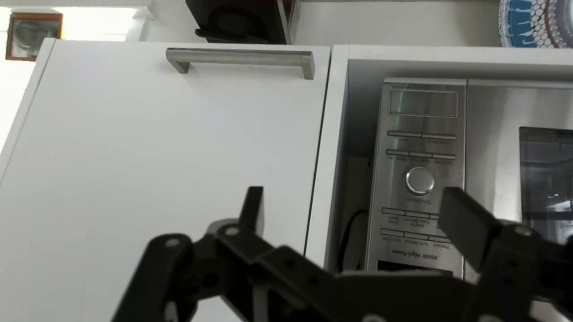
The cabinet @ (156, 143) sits 0.382 m from the camera.
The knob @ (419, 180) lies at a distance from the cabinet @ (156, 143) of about 0.292 m.
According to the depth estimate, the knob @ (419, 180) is 0.325 m from the camera.
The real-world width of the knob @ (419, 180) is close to 0.028 m.
